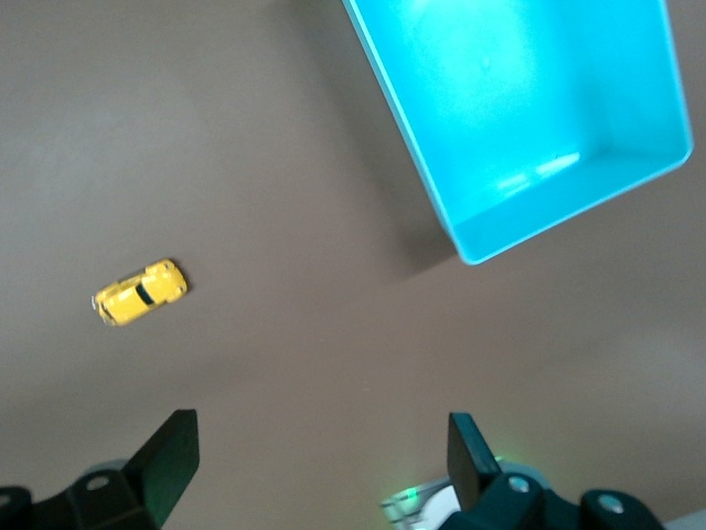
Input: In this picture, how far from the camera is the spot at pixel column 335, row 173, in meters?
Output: 0.484
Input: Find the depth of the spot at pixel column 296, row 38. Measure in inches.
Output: 17.2
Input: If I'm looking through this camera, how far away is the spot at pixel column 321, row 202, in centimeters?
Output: 49.3
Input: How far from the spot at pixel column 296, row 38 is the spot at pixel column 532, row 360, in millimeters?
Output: 498
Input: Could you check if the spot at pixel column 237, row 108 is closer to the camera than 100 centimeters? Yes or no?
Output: Yes.
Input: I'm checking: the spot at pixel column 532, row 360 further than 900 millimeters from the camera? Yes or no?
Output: No.
